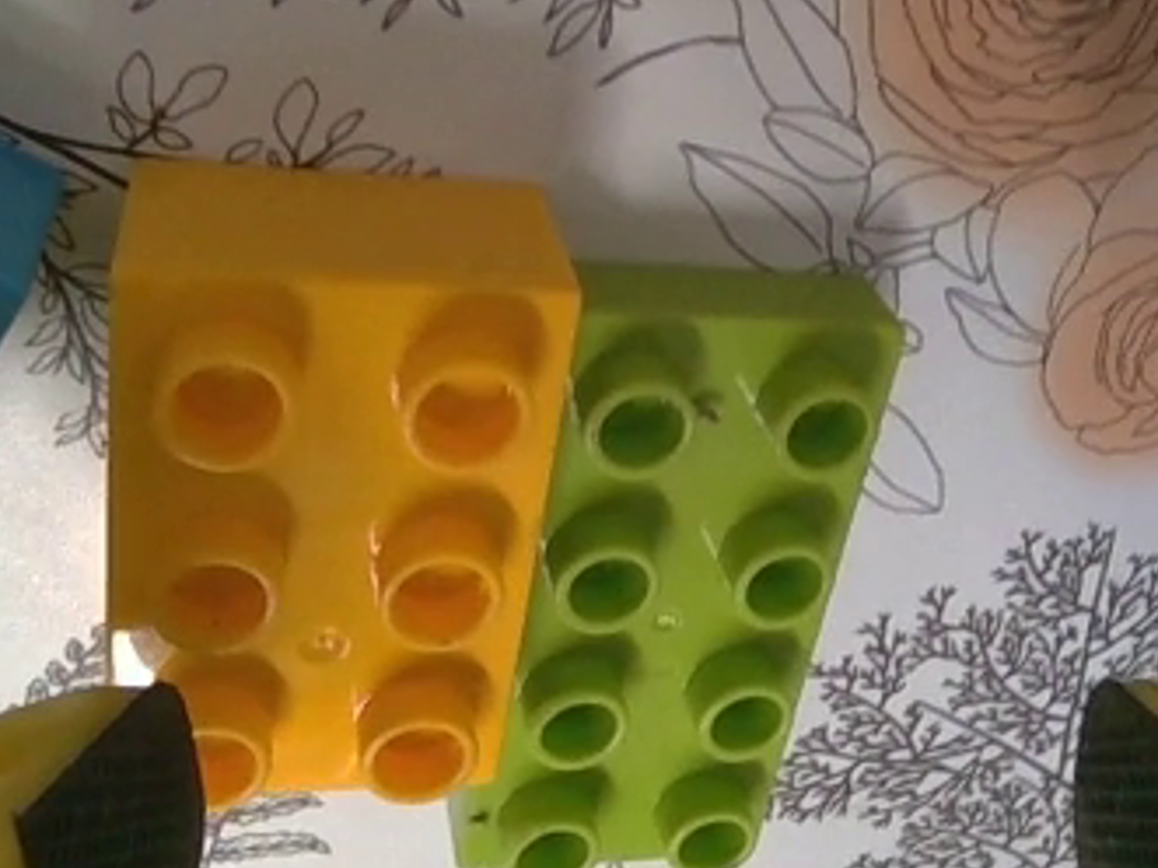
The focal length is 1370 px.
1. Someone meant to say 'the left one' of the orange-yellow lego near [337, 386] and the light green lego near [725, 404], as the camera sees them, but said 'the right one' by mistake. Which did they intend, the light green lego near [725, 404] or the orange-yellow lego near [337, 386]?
The orange-yellow lego
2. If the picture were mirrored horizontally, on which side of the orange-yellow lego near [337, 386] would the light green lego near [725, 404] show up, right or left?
Left
